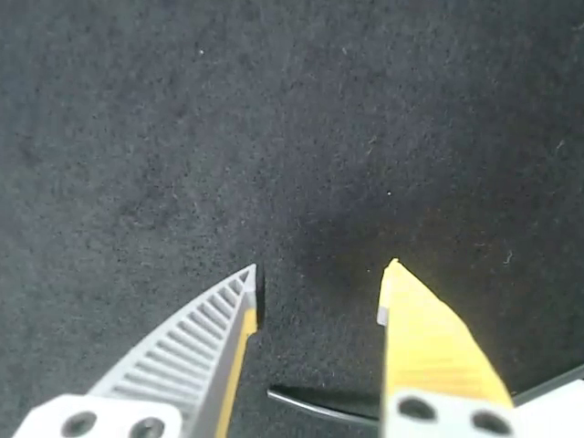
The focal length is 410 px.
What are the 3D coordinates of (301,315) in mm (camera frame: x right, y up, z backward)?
(7, -36, -147)

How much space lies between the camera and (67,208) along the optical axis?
14.4cm

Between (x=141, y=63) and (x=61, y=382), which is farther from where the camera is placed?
(x=61, y=382)

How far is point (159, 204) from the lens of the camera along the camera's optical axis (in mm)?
142

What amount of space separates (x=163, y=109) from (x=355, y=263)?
0.082 metres

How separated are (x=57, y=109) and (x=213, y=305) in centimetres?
8.6

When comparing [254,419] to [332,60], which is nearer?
[332,60]

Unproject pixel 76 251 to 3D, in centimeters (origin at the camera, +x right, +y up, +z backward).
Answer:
(-7.2, -1.3, -14.6)

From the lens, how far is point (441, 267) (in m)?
0.142

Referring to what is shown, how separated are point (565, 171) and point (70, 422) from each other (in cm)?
15.1

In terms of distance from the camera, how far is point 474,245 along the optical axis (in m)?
0.140

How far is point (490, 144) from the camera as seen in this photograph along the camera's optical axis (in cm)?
13.4

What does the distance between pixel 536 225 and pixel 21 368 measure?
0.190 meters

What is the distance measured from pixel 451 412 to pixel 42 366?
14.7 cm

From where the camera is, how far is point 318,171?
0.452 feet

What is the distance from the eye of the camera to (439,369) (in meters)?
0.082

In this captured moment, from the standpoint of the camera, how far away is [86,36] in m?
0.133

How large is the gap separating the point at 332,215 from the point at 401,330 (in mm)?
53

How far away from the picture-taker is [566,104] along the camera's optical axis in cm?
13.1

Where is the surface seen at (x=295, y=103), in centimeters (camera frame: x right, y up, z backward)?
(0.4, 3.6, -13.4)
